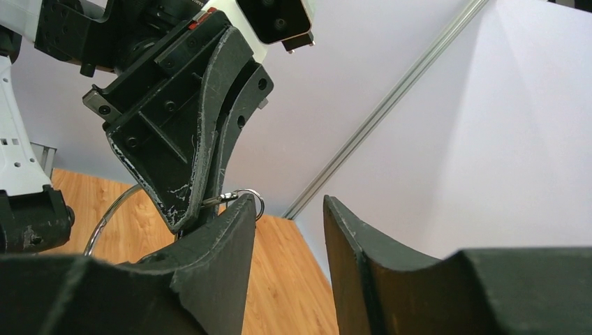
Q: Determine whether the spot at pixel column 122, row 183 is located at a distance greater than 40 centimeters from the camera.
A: Yes.
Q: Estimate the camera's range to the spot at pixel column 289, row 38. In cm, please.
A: 21.1 centimeters from the camera.
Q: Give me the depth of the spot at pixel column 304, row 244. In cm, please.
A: Estimated at 99.2 centimeters.
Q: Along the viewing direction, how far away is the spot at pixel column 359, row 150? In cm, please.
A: 98.8 centimeters, roughly.
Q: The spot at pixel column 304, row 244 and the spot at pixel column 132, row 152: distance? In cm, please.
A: approx 87.5 centimeters
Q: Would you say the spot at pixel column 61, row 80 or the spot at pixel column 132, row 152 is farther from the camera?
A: The spot at pixel column 61, row 80 is farther.
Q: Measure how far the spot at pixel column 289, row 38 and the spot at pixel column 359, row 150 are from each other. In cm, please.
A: About 80.9 centimeters apart.
